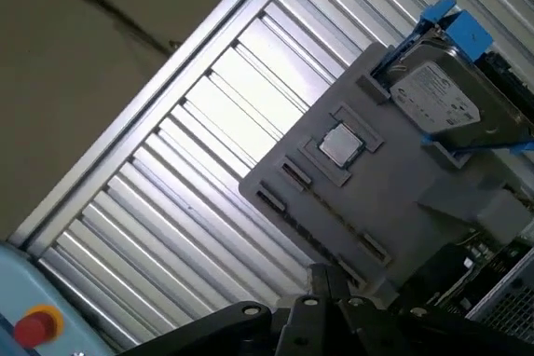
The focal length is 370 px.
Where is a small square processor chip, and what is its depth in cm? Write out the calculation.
Position in the image: (340, 145)
Opposite edges: (328, 132), (353, 157)
Span in pixels = sqrt((353 - 328)^2 + (157 - 132)^2) = 35 px
Real span ≈ 3.5 cm
Distance from the camera = focal length * real span / span in pixels = 370 * 3.5 / 35 = 37.0 cm
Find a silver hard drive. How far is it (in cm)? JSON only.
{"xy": [447, 102], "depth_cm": 27.8}
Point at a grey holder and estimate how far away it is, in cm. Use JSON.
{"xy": [391, 198], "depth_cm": 37.4}
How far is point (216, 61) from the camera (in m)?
0.370
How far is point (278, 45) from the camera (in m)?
0.370
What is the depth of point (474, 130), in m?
0.281
